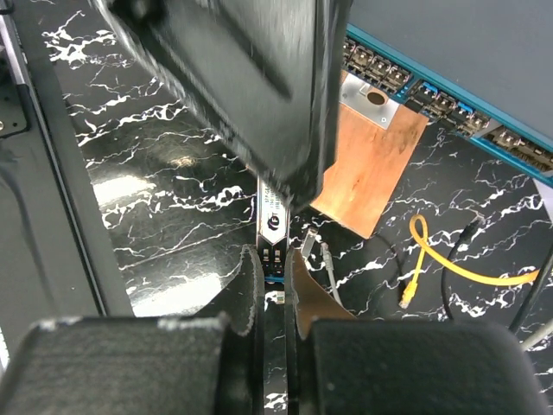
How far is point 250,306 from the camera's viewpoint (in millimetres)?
85

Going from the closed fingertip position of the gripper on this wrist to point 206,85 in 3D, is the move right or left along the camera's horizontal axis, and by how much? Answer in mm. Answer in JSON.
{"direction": "left", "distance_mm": 20}

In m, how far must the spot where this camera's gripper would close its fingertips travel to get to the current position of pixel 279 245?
0.013

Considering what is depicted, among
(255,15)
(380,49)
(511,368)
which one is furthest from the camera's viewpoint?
(380,49)

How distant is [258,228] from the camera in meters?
0.138

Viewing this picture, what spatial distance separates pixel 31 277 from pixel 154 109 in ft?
0.963

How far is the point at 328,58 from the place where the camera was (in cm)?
9.2

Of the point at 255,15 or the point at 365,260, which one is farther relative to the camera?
the point at 365,260

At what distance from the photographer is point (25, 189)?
0.473 m

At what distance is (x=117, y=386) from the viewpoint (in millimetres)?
30

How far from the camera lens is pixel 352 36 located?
23.1 cm

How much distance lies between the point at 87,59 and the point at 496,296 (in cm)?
75.9

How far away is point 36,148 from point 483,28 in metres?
0.555

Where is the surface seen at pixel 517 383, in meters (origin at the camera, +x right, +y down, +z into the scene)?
(0.021, 0.016, 0.030)

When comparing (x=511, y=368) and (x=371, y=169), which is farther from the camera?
(x=371, y=169)

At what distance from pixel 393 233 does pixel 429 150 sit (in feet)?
0.525

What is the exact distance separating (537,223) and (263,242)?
2.124 ft

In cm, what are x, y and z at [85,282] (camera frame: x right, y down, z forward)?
(-27.2, 10.0, 47.0)

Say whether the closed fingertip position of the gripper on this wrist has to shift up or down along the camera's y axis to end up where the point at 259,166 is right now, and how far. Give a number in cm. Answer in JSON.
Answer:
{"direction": "up", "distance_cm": 3.4}

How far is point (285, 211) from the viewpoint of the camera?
133 mm

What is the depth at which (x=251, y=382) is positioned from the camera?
79 mm

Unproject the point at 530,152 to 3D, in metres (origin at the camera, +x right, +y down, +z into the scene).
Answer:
(0.188, -0.044, 0.251)

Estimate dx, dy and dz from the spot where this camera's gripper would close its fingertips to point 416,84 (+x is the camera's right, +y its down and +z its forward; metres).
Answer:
(0.100, -0.110, 0.092)

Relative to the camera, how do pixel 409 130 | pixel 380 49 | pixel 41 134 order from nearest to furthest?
pixel 380 49 → pixel 41 134 → pixel 409 130

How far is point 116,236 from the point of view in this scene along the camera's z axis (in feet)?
1.593

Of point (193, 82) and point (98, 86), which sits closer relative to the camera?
point (193, 82)

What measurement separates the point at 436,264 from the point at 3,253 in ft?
2.114
